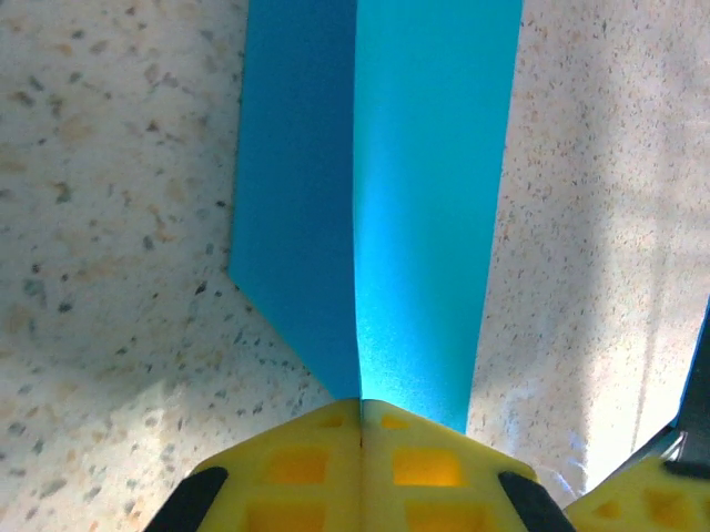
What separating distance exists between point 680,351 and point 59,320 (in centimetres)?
53.5

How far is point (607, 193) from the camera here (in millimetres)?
231

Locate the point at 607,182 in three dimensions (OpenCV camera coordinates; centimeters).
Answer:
(13.5, -4.4, 22.9)

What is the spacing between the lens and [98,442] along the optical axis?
0.09 meters

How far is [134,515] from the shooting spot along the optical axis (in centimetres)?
9.9

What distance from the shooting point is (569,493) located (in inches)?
11.88

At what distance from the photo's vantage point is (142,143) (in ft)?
0.27

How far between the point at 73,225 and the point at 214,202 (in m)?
0.03

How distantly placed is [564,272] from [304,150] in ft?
0.58

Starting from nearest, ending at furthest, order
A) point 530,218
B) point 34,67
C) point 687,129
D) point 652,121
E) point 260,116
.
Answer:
point 34,67 → point 260,116 → point 530,218 → point 652,121 → point 687,129

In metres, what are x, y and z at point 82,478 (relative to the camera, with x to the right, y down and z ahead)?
(-0.057, 0.045, 0.090)

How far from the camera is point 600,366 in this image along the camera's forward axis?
0.938ft

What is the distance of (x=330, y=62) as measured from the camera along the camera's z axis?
8.4cm

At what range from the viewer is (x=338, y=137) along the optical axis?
0.09m

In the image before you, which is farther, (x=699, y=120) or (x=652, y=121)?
(x=699, y=120)

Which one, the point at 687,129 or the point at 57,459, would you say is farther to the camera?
the point at 687,129

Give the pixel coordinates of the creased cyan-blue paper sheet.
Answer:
(416, 188)
